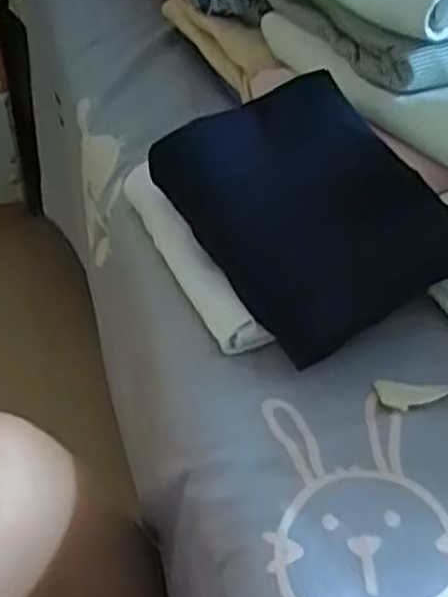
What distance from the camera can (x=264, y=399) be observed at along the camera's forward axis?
39.0 cm

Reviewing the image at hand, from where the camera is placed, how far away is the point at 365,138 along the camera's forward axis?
451 millimetres

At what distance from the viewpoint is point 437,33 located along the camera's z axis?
44.7cm

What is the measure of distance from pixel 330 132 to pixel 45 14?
0.57 m

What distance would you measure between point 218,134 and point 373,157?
0.299ft

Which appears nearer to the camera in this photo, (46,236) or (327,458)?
(327,458)

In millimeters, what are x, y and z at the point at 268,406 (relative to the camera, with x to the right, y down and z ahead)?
(23, 54, 387)

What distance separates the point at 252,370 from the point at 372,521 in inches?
4.09

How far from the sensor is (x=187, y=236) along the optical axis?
1.493 feet

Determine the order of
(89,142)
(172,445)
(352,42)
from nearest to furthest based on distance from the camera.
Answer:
(172,445) < (352,42) < (89,142)

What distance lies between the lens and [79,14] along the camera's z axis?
882 millimetres

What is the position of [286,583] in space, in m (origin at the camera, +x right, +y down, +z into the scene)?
(0.026, 0.117, 0.319)

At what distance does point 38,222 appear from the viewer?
1142 mm

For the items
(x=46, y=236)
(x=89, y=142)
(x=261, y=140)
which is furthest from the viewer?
(x=46, y=236)

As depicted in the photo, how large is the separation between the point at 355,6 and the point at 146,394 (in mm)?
267

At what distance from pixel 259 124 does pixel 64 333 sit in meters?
0.80

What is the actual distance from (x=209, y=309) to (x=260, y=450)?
3.57 inches

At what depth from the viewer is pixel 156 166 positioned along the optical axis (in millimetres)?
453

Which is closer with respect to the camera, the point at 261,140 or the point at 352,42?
the point at 261,140

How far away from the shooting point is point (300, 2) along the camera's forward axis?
1.730 feet

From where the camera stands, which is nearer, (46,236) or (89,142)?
(89,142)

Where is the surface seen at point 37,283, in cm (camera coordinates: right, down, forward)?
(-27.4, -2.2, 117.9)

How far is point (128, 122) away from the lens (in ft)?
2.00
